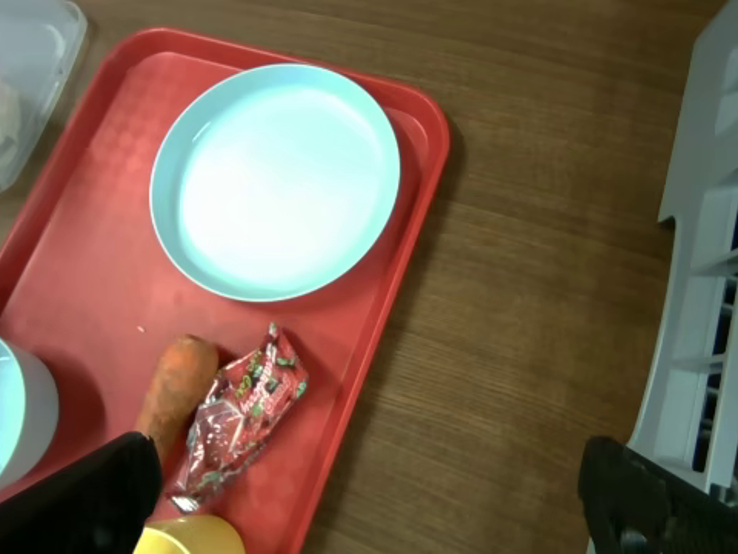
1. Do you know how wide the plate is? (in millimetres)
185
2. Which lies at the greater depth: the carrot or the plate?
plate
